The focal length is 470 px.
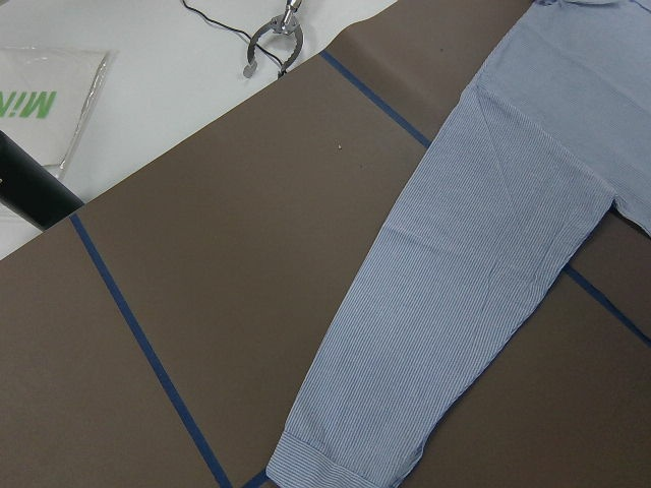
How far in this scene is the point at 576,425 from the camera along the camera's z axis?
429 millimetres

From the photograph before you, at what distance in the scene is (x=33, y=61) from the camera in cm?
89.5

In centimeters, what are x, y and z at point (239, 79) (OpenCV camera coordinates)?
(-14.8, -28.5, 80.8)

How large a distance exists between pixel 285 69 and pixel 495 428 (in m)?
0.62

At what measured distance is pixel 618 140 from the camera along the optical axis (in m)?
0.55

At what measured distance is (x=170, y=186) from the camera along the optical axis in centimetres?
60.1

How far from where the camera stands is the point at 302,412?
46.1 centimetres

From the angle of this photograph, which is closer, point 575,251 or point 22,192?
point 575,251

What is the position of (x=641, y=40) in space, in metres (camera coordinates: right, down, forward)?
(0.402, -0.264, 0.599)

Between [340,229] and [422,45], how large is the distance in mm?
300

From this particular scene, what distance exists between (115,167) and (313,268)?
16.87 inches

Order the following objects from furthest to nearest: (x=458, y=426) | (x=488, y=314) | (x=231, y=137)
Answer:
(x=231, y=137), (x=488, y=314), (x=458, y=426)

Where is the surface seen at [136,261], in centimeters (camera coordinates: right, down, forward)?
(-22.4, 1.8, 56.1)

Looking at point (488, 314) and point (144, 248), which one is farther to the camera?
point (144, 248)

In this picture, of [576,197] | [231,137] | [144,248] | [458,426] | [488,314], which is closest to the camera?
[458,426]

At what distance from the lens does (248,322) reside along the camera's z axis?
51.1cm

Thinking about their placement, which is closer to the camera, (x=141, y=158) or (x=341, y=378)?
(x=341, y=378)

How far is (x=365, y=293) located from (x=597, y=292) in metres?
0.23

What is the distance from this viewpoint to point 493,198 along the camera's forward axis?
53.6cm

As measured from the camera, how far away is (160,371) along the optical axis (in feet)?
1.64

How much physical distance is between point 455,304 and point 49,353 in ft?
1.47

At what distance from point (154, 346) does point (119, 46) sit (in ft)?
2.11

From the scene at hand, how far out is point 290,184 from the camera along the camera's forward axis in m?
0.58
